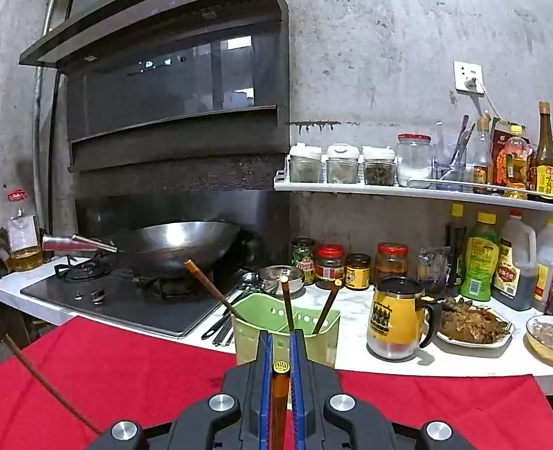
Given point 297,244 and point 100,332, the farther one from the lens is point 297,244.
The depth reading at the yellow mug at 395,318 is 475 millimeters.
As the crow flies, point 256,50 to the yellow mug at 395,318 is 763 millimeters.
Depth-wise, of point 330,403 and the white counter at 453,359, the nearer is point 330,403.
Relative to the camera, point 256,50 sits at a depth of 792 millimeters.
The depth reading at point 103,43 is 827 millimeters.
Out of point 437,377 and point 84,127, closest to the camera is point 437,377.
